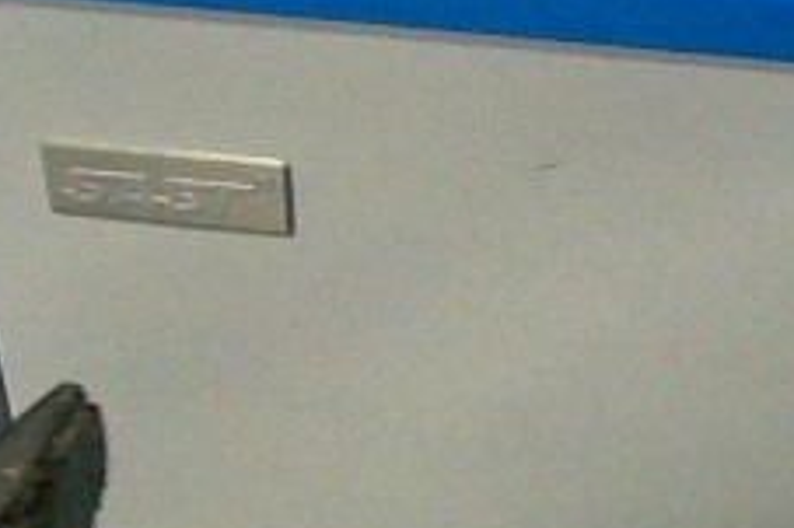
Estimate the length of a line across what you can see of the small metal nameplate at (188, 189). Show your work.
True size ≈ 7.0 cm
Edges: (48, 178), (288, 198)
Size in pixels = √((288 − 48)² + (198 − 178)²) = 241 px
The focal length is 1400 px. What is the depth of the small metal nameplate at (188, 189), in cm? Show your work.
Distance from the camera = focal length × true size / size in pixels = 1400 × 7.0 / 241 = 40.7 cm
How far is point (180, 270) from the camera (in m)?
0.403
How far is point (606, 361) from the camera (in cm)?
39.2
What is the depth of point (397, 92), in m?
0.361
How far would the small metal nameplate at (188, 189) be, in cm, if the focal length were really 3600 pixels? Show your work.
Distance from the camera = focal length × true size / size in pixels = 3600 × 7.0 / 241 = 104.6 cm
